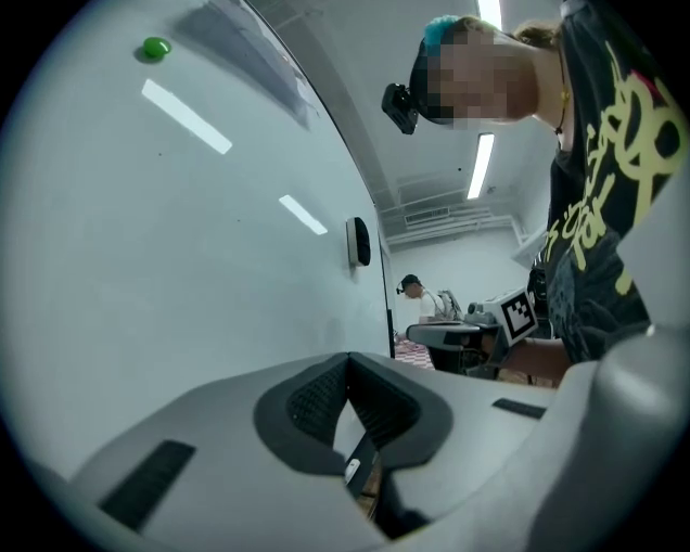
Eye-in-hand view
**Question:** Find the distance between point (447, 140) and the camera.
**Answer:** 2.14 m

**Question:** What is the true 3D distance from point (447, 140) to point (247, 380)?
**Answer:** 3.75 m

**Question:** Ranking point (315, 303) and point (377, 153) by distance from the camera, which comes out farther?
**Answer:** Point (377, 153)

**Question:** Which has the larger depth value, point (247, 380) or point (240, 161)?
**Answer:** Point (240, 161)

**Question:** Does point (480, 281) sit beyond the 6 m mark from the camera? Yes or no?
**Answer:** No

